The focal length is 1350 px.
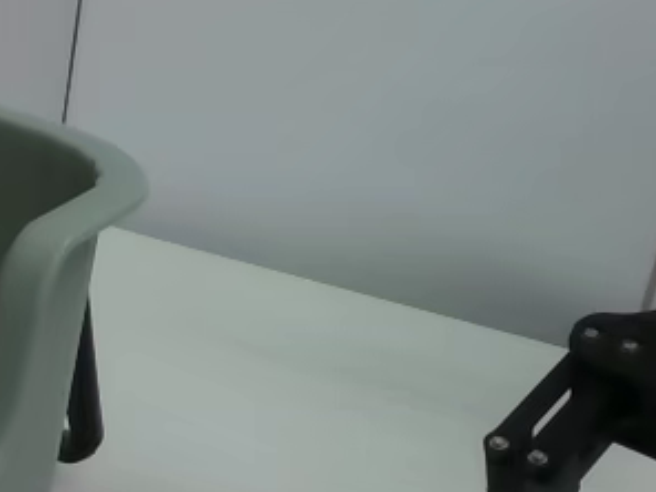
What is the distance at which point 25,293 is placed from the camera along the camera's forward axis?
0.209 m

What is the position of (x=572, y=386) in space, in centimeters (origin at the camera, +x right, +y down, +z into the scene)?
(6.9, 4.0, 38.2)

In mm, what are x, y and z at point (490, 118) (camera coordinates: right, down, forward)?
(100, -78, 839)

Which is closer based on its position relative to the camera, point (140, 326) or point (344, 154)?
point (140, 326)

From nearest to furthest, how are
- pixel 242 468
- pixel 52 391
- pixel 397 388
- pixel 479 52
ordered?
pixel 52 391, pixel 242 468, pixel 397 388, pixel 479 52

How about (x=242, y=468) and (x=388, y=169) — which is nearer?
(x=242, y=468)

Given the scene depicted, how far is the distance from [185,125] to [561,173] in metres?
0.239

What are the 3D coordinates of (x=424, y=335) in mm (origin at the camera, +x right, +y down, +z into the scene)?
(56, 52, 781)

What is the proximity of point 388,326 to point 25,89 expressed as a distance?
263 millimetres

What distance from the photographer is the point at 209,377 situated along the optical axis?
66.2cm

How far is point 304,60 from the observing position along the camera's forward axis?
0.844 m

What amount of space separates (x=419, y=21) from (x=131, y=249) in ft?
0.733

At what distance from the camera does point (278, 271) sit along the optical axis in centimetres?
84.0

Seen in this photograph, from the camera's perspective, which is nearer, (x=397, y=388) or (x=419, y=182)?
(x=397, y=388)

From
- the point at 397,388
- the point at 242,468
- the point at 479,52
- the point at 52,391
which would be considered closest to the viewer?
the point at 52,391

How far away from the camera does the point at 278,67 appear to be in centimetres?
84.8

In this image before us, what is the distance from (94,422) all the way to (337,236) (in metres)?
0.382

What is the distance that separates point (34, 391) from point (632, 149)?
0.659 metres

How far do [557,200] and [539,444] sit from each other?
0.496m

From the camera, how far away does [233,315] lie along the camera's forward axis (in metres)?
0.750

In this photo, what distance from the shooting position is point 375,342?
0.753 meters

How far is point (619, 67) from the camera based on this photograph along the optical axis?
821 millimetres

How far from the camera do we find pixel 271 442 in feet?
1.986
